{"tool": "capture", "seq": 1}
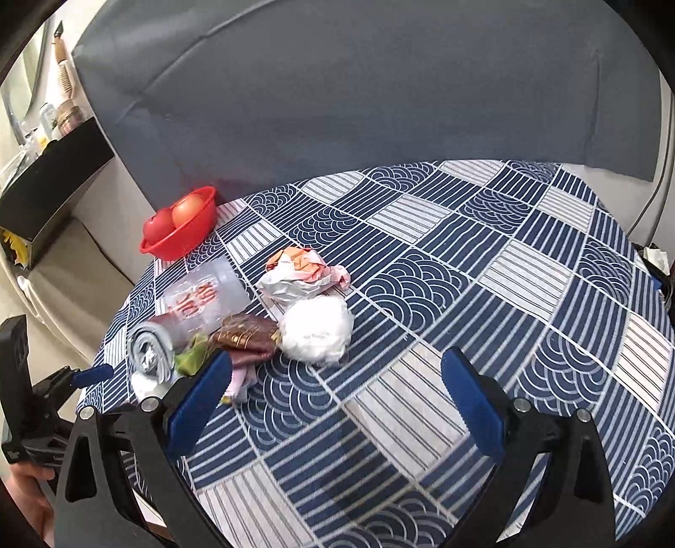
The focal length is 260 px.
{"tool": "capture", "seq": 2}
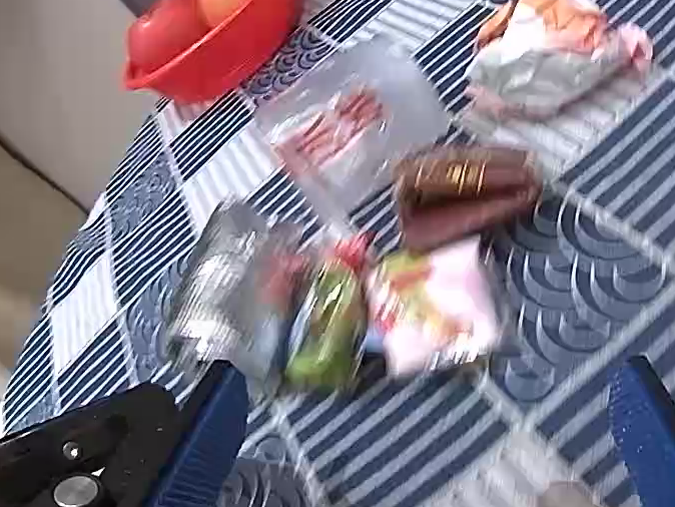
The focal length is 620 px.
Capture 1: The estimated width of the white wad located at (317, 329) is 6.1 cm.
